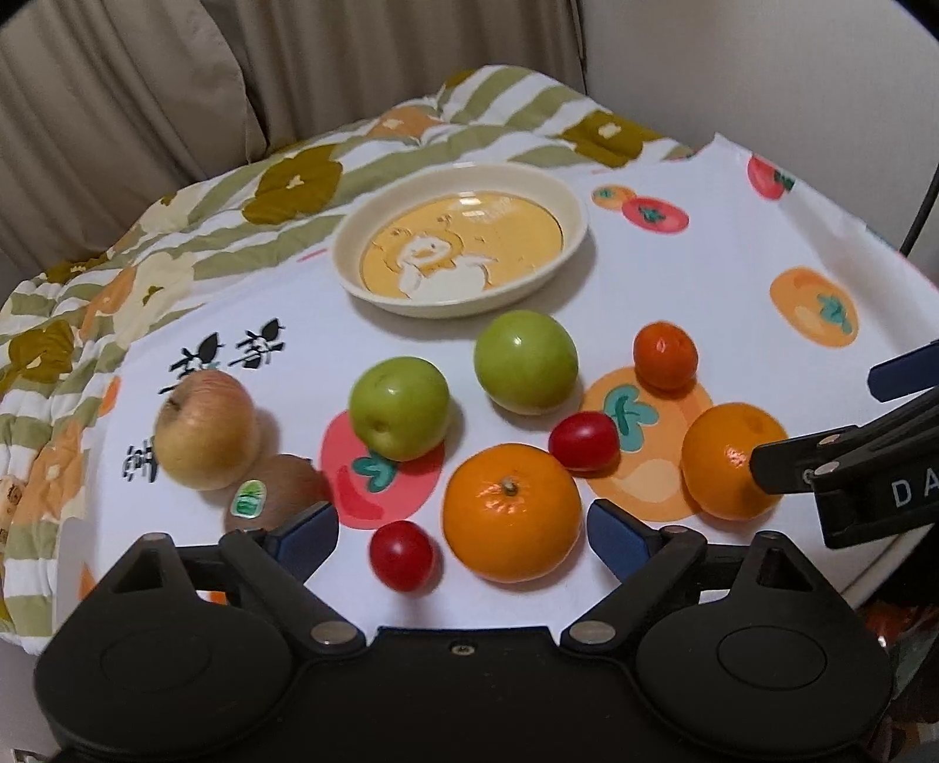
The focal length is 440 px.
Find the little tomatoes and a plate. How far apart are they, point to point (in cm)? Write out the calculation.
Little tomatoes: pixel (583, 441), depth ≈ 20.3 cm
Plate: pixel (578, 216), depth ≈ 28.9 cm
Gap across the image ≈ 15.7 cm
Depth gap = 28.9 − 20.3 = 8.6 cm
Distance = √(gap across the image² + depth gap²) = √(15.7² + 8.6²) = 17.9 cm
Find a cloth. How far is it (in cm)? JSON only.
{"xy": [733, 247], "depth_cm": 29.4}
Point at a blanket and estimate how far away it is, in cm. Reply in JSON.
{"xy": [293, 175], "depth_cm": 84.1}
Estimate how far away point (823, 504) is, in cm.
8.5
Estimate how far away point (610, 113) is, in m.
0.797
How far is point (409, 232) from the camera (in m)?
0.354
